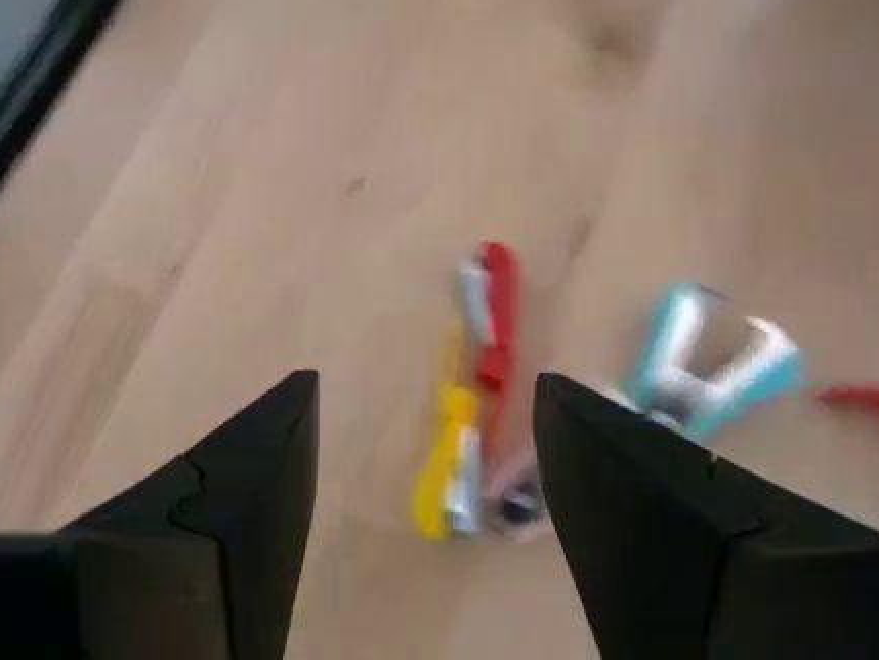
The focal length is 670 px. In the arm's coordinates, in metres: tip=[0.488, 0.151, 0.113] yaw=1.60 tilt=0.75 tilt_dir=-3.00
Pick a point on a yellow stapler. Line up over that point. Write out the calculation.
Yellow stapler: at (447, 468)
Going straight down, the gripper lands at: (441, 482)
Gap right in the image ≈ 0.002 m
Gap up in the image ≈ 0.004 m
Image right, in the arm's axes = (cos(yaw), sin(yaw)) = (cos(1.60), sin(1.60)) = (-0.029, 1.000)
Image up, in the arm's axes = (-sin(yaw), cos(yaw)) = (-1.000, -0.029)
Move = gap right · image right + gap up · image up = 0.002 · (-0.029, 1.000) + 0.004 · (-1.000, -0.029) = (-0.004, 0.002) m
Target = tip + move = (0.488, 0.151) + (-0.004, 0.002) = (0.484, 0.153) m
Distance to move = √((-0.004)² + 0.002²) = 0.004 m
Lined up to begin with (within 0.02 m)? 0.004 < 0.02, so yes
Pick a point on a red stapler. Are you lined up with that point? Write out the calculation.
Red stapler: at (492, 331)
Going straight down, the gripper lands at: (441, 482)
Gap right in the image ≈ 0.018 m
Gap up in the image ≈ 0.048 m
Image right, in the arm's axes = (cos(yaw), sin(yaw)) = (cos(1.60), sin(1.60)) = (-0.029, 1.000)
Image up, in the arm's axes = (-sin(yaw), cos(yaw)) = (-1.000, -0.029)
Move = gap right · image right + gap up · image up = 0.018 · (-0.029, 1.000) + 0.048 · (-1.000, -0.029) = (-0.049, 0.017) m
Target = tip + move = (0.488, 0.151) + (-0.049, 0.017) = (0.439, 0.168) m
Distance to move = √((-0.049)² + 0.017²) = 0.052 m
Lined up (within 0.02 m)? 0.052 ≥ 0.02, so no
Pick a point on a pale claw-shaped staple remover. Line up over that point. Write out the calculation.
Pale claw-shaped staple remover: at (716, 398)
Going straight down, the gripper lands at: (441, 482)
Gap right in the image ≈ 0.087 m
Gap up in the image ≈ 0.023 m
Image right, in the arm's axes = (cos(yaw), sin(yaw)) = (cos(1.60), sin(1.60)) = (-0.029, 1.000)
Image up, in the arm's axes = (-sin(yaw), cos(yaw)) = (-1.000, -0.029)
Move = gap right · image right + gap up · image up = 0.087 · (-0.029, 1.000) + 0.023 · (-1.000, -0.029) = (-0.026, 0.086) m
Target = tip + move = (0.488, 0.151) + (-0.026, 0.086) = (0.462, 0.237) m
Distance to move = √((-0.026)² + 0.086²) = 0.090 m
Lined up to begin with (within 0.02 m)? 0.090 ≥ 0.02, so no
